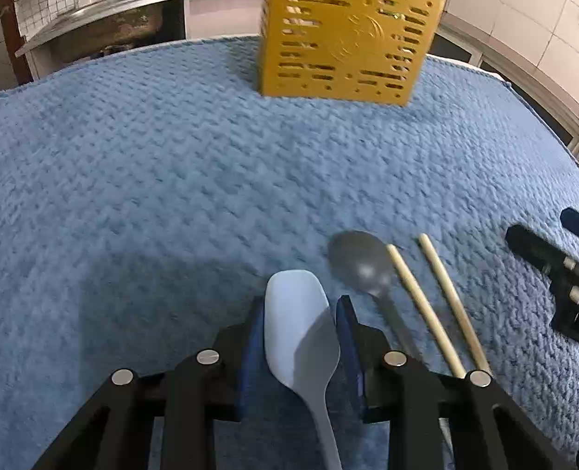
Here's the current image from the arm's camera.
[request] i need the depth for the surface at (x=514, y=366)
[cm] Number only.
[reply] 12.4
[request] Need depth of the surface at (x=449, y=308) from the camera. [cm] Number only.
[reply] 14.4
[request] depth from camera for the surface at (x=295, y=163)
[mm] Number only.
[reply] 191
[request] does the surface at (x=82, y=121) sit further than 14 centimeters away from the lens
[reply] Yes.
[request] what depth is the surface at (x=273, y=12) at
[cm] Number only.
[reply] 17.1
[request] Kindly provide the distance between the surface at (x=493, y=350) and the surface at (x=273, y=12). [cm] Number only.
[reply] 28.0
